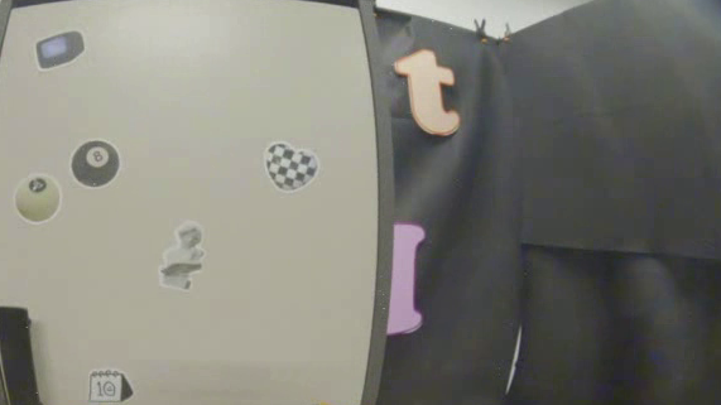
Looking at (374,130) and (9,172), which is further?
(374,130)

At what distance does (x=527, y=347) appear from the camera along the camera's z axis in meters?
1.062

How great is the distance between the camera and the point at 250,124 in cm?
34.7

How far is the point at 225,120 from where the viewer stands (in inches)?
13.35

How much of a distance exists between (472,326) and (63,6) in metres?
1.147

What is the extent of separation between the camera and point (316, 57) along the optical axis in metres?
0.382

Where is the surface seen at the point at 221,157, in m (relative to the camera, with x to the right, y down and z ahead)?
(-0.114, -0.046, 0.334)

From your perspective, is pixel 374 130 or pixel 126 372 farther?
pixel 374 130

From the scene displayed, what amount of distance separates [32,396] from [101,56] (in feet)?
1.186

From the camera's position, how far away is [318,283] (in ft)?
1.162

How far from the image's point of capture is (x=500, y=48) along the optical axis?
3.792 feet

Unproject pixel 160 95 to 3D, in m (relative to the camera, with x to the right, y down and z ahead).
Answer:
(-0.163, -0.113, 0.320)

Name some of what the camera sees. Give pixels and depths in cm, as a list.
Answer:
- door (190, 173): 32.2 cm
- dark handle (18, 365): 22.5 cm
- shoe cabinet (179, 274): 30.9 cm

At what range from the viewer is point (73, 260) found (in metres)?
0.274

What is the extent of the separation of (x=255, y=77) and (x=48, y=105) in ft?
0.619

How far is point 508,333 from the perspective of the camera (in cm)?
110.8

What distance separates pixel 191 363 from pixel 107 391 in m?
0.084
